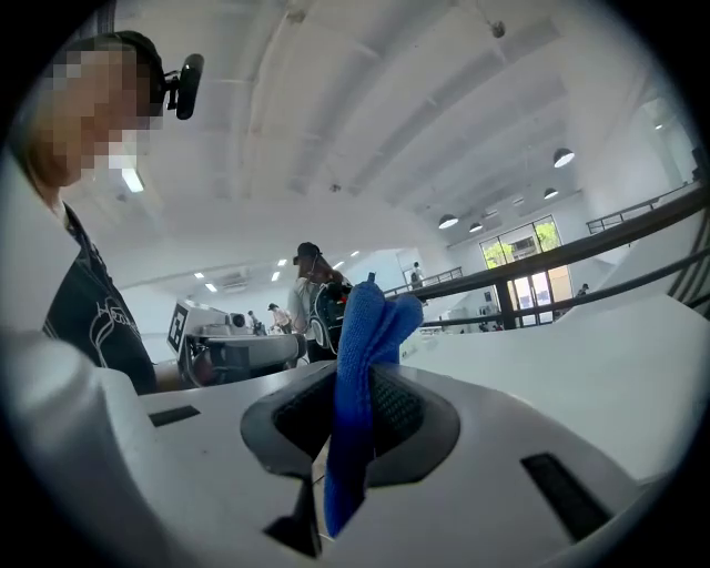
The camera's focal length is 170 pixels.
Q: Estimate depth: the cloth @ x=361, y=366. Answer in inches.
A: 3.7 in.
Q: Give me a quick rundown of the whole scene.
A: A fisheye view from a gripper in a large, bright white room with hanging lamps and a dark railing on the right. A blue cloth is at the gripper, and a person in a dark apron with a head-mounted device stands on the left. More people are in the background, and there's a tall window further back.
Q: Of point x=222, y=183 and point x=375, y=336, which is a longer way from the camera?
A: Point x=222, y=183.
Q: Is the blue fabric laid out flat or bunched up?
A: It's folded and bunched up, not laid flat.
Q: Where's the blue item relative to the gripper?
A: between the gripper's jaws
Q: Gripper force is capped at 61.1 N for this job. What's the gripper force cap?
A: 61.1 N
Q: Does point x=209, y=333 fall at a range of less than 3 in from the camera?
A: No.
